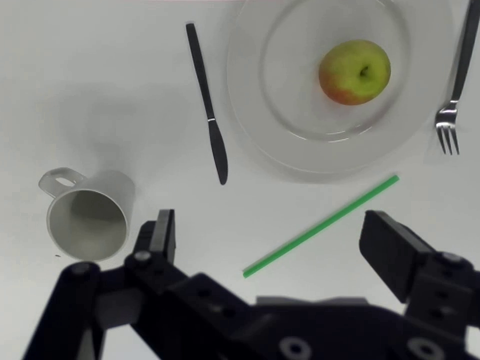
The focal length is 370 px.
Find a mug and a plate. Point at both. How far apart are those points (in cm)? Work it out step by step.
Mug: pixel (93, 219), depth ≈ 45.8 cm
Plate: pixel (324, 157), depth ≈ 44.9 cm
Gap across the image ≈ 29.5 cm
Depth gap = 45.8 - 44.9 = 0.9 cm
Distance = √(gap across the image² + depth gap²) = √(29.5² + 0.9²) = 29.5 cm
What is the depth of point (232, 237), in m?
0.500
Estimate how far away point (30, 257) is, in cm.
50.8
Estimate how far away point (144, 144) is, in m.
0.457
